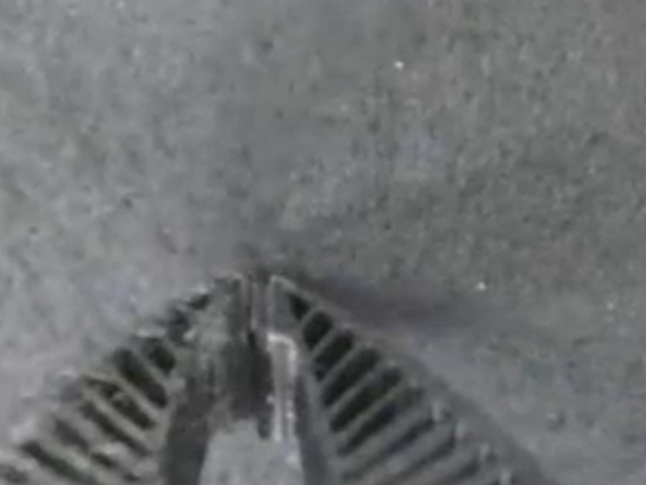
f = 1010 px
Operator: From this vantage point, how far off is the spot at <367, 282> (centimetres)? Roughly is fine. Spell it out.
Robot: Twelve centimetres
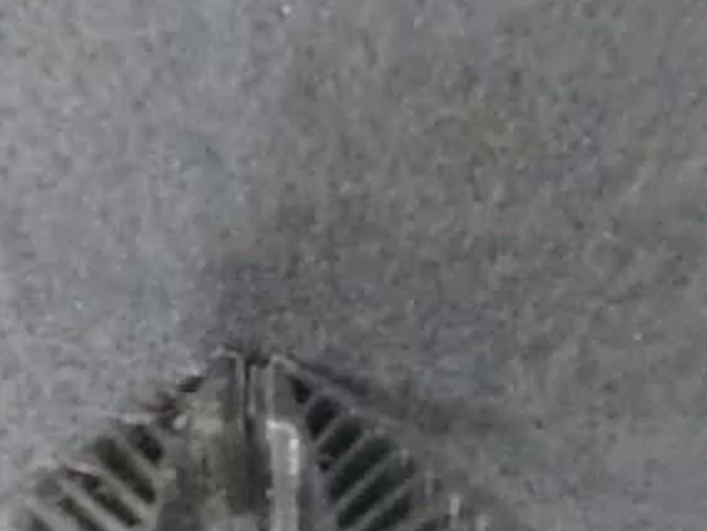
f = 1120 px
Operator: From this vantage point, how far off is the spot at <594, 281> (centimetres)? Roughly is fine. Spell it out.
Robot: Eleven centimetres
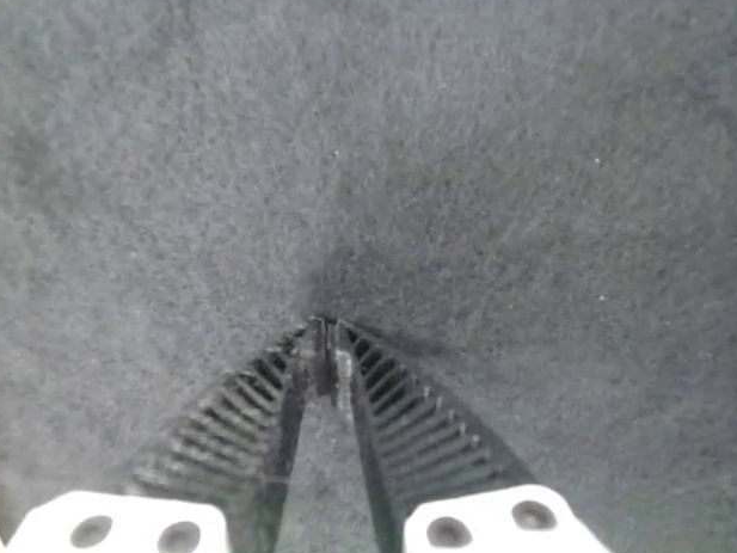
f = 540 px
Operator: From this vantage point, how far off is the spot at <625, 201> (centimetres)? Roughly is fine. Spell it out.
Robot: Eleven centimetres
